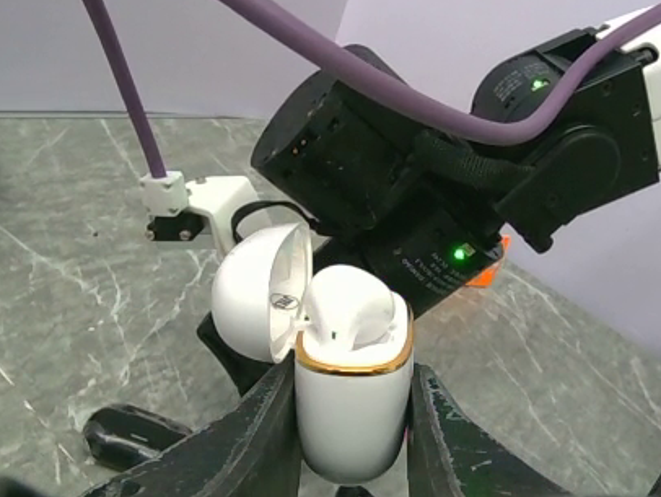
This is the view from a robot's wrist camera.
- the point at (442, 245) distance from viewpoint: 286mm
- closer one (the point at (105, 300), the point at (402, 152)): the point at (402, 152)
- estimated 3D distance, the point at (402, 152) to the point at (442, 245): 46mm
- camera-to-point at (0, 43) distance: 718mm
- depth of the point at (645, 147): 260mm
- the point at (391, 476) camera depth: 426mm
- depth at the point at (57, 481): 353mm
